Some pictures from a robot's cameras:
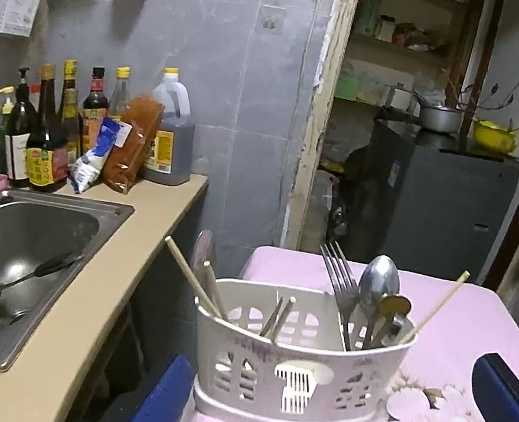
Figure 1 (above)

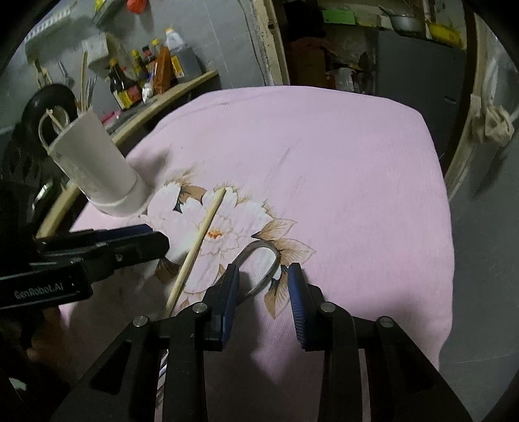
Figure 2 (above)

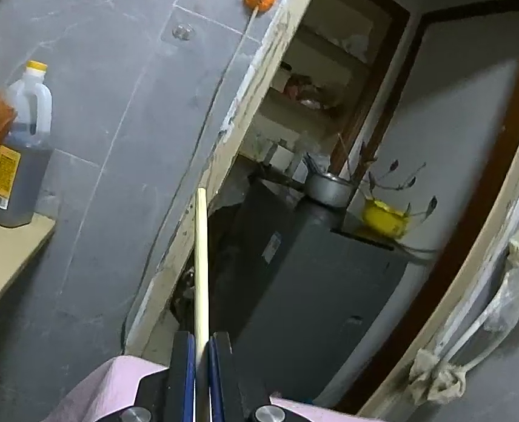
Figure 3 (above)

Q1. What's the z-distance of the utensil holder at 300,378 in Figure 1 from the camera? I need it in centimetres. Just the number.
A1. 26.7

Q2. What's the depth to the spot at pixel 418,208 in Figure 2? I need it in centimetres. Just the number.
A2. 12.7

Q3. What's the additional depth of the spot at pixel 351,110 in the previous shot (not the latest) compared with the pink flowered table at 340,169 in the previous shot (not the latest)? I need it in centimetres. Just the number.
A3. 5.5

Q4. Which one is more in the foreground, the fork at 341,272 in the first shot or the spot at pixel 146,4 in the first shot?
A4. fork at 341,272 in the first shot

